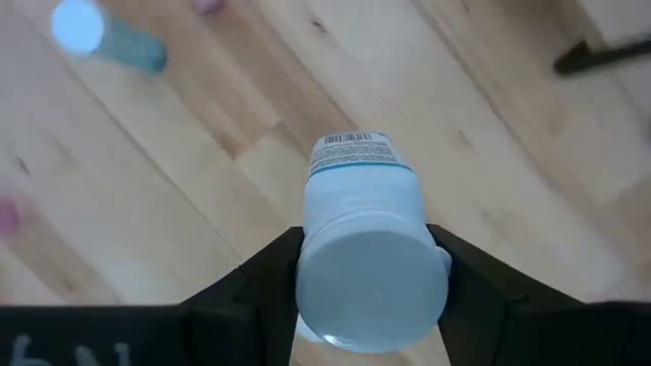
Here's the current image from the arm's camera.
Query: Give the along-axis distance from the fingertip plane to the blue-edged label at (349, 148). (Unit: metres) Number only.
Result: 0.013
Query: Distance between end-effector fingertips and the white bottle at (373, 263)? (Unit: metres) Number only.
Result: 0.033
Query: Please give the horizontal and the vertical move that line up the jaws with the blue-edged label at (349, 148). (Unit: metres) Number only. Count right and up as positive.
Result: [-0.004, +0.028]
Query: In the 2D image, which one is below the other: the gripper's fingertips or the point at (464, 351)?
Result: the point at (464, 351)
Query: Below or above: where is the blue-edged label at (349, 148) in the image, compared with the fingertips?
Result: above
